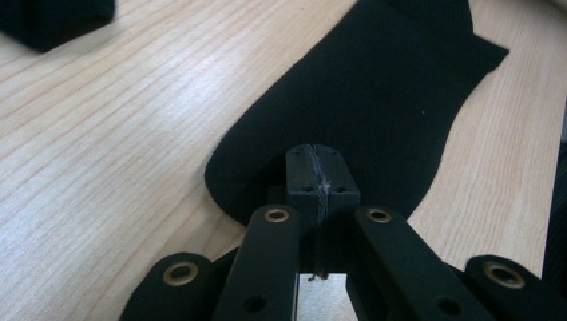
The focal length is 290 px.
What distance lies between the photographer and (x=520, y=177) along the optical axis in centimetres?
15.3

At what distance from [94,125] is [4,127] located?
0.080ft

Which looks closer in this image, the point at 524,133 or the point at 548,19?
the point at 524,133

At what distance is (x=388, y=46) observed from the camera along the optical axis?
0.512ft

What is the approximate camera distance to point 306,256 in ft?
0.26

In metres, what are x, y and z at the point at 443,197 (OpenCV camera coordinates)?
(0.073, 0.017, 0.133)

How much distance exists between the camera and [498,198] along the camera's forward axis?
0.14 metres

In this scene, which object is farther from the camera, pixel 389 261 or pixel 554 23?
pixel 554 23

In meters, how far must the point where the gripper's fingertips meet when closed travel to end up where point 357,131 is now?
0.03

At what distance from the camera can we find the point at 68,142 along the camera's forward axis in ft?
0.31

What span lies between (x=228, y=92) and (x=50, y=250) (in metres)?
0.08

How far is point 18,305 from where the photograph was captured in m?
0.08

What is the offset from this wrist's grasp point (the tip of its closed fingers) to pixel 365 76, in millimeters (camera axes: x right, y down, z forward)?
(29, -47, 23)

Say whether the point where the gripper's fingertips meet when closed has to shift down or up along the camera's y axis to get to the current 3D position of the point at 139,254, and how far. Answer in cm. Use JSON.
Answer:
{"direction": "down", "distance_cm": 2.2}

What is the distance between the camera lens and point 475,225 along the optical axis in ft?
0.43

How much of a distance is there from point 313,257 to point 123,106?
0.09 metres

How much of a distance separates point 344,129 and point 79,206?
9.5 centimetres

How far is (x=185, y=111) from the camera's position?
11.2 centimetres

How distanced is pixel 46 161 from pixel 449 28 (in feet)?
0.69

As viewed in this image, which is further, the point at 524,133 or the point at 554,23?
the point at 554,23

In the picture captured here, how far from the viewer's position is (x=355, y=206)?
0.07 meters

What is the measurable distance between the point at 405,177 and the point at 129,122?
0.363 ft

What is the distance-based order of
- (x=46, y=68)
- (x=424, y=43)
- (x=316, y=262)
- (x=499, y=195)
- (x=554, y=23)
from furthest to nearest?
(x=554, y=23) → (x=424, y=43) → (x=499, y=195) → (x=46, y=68) → (x=316, y=262)

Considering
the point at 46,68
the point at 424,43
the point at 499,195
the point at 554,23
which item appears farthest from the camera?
the point at 554,23

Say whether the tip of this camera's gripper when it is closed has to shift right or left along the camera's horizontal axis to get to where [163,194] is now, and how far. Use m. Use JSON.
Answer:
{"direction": "left", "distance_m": 0.050}

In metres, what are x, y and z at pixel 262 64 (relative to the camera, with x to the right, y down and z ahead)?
(-0.010, -0.044, 0.132)

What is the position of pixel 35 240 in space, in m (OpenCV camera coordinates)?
(-0.072, 0.023, 0.083)
